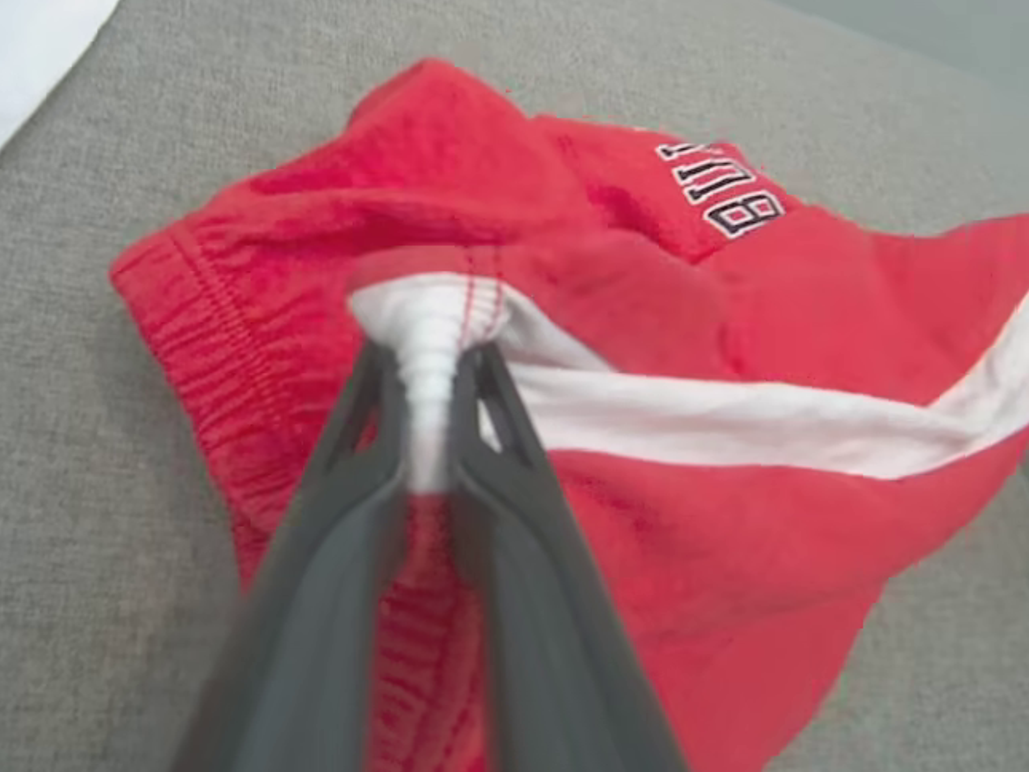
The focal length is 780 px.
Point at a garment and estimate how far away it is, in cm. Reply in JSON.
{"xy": [831, 433], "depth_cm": 16.2}
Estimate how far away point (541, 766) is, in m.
0.06
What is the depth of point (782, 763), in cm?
19.3
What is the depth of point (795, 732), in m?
0.19
